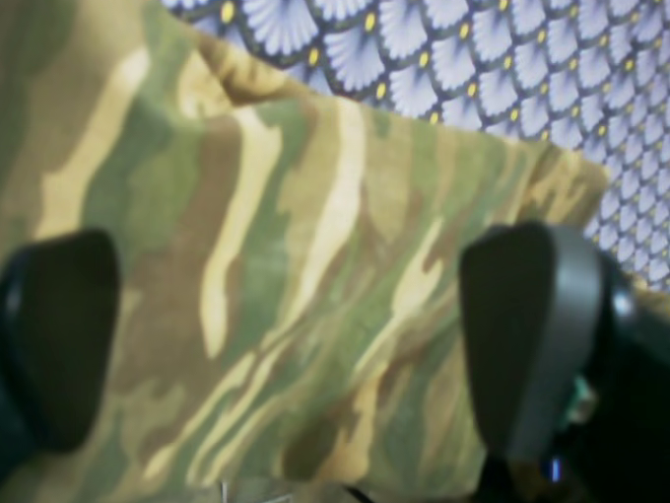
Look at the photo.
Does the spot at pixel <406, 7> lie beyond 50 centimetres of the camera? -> No
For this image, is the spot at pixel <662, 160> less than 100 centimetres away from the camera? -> Yes
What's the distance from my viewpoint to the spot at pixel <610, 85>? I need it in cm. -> I'd estimate 35.5 centimetres.
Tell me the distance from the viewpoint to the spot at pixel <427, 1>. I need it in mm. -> 237 millimetres from the camera.
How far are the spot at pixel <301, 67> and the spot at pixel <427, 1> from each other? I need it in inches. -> About 2.7 inches.
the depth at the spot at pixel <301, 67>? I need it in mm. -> The camera is 207 millimetres from the spot at pixel <301, 67>.
